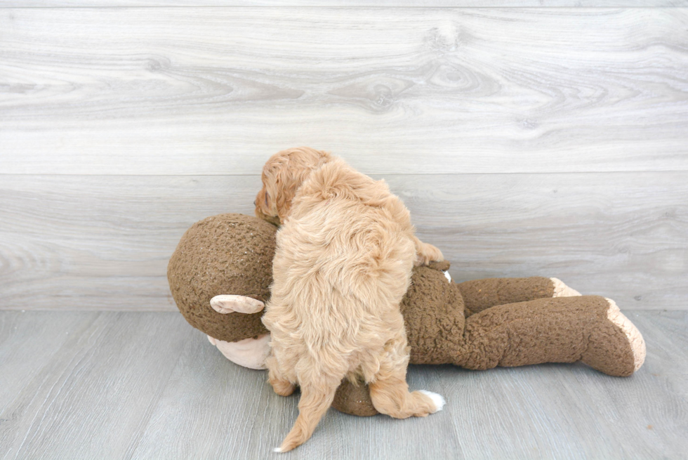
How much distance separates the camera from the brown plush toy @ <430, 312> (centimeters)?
Roughly 67.7cm.
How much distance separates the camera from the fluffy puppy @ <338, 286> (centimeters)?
Roughly 59.0cm.
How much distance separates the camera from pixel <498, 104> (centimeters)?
Roughly 77.3cm.
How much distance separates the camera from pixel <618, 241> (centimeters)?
Roughly 82.8cm.
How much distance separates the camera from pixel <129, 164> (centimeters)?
Roughly 80.0cm.
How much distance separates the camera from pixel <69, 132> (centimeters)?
Roughly 79.2cm.
